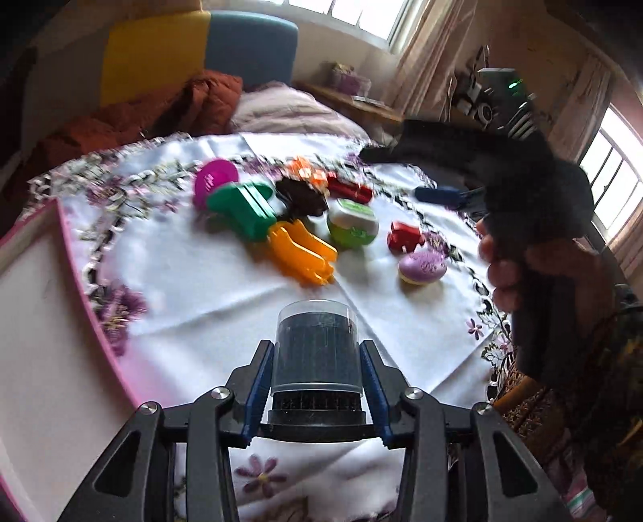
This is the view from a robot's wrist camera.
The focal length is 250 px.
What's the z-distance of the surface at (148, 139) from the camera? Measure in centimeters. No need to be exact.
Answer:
41
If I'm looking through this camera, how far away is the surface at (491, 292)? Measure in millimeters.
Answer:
306
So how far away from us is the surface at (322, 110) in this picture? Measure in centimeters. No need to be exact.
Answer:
59
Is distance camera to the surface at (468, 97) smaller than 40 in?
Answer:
no
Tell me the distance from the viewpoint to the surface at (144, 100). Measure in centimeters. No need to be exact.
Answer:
44
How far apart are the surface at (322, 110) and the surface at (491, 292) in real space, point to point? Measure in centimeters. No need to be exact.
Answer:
63
